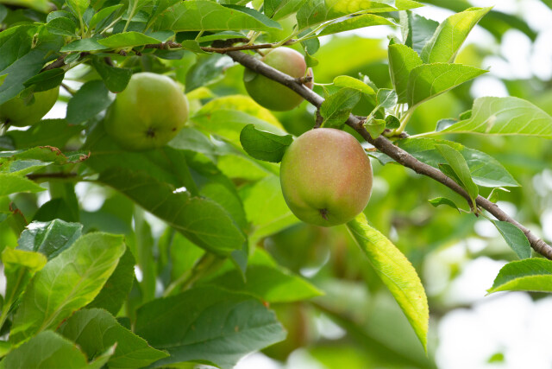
Q1. Need the sunlit leaf seen at (395, 274)'s length.
A1. 9 cm

Q2. Identify the larger of the shaded leaf seen at (66, 283) and the green leaf seen at (178, 209).
A2. The green leaf

Q3. What's the apple seen at (326, 177)'s width?
A3. 6 cm

